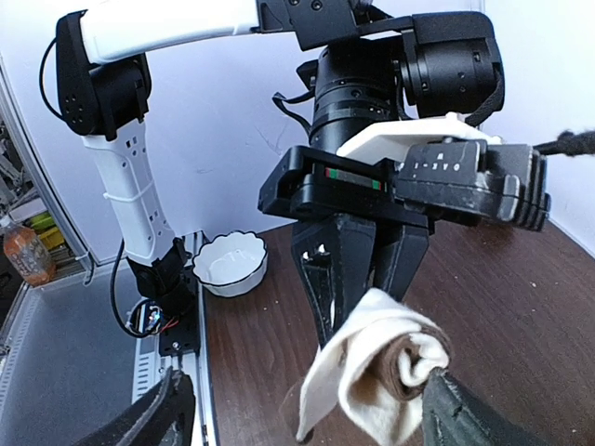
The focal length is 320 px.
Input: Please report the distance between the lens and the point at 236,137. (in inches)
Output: 23.7 inches
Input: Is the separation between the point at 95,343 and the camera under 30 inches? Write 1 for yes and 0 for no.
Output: 1
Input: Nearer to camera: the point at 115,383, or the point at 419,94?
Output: The point at 419,94
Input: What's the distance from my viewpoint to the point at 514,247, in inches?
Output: 19.5 inches
